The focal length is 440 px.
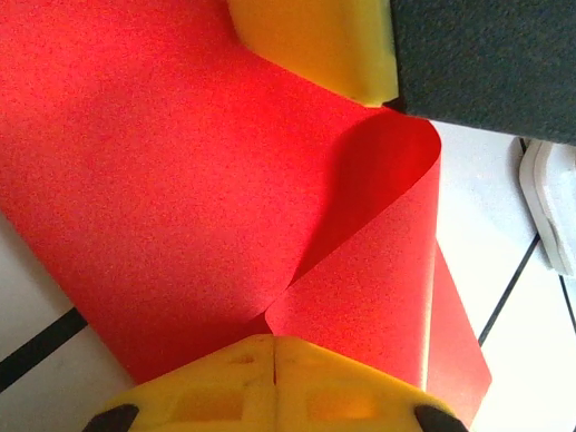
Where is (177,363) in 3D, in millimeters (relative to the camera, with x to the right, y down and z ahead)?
(-21, 28, 84)

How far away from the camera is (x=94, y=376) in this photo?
0.074m

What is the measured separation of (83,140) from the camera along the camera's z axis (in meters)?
0.073

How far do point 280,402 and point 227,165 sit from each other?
4.7cm

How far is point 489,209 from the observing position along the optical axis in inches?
6.73

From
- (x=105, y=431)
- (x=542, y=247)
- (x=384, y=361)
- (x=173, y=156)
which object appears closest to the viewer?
(x=105, y=431)

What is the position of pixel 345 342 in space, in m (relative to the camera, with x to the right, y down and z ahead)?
(0.013, 0.029, 0.103)

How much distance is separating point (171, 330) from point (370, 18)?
0.064m

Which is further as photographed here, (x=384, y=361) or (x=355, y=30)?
(x=384, y=361)

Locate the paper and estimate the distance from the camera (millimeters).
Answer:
[132, 151], 79 millimeters

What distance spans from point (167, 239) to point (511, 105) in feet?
0.204

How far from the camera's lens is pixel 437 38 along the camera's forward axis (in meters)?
0.062

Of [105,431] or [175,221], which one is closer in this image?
[105,431]

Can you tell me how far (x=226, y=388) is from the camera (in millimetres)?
72

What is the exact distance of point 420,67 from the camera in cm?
6.5

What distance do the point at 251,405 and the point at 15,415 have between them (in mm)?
37

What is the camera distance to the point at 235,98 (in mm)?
93

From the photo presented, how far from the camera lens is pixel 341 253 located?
10.6cm
